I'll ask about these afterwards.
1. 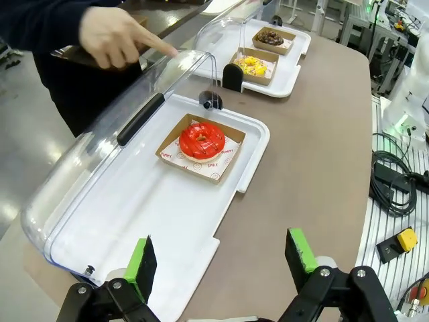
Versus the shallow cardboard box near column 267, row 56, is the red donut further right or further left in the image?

left

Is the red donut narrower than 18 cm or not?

yep

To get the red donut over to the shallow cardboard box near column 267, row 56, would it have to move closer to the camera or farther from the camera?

farther

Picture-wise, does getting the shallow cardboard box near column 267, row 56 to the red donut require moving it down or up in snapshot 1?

down

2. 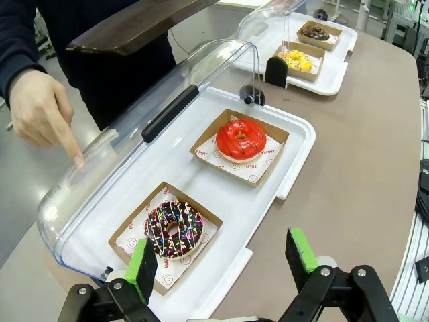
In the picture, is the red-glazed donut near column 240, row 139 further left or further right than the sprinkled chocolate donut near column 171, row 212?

right

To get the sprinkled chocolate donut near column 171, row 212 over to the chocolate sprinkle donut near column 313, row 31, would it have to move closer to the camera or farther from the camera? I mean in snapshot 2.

farther

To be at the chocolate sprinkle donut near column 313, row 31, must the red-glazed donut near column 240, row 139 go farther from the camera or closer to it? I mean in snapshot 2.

farther

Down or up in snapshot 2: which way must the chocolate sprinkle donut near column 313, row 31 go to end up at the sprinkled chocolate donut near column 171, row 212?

down

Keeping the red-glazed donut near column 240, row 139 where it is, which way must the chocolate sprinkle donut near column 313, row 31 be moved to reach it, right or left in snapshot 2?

left

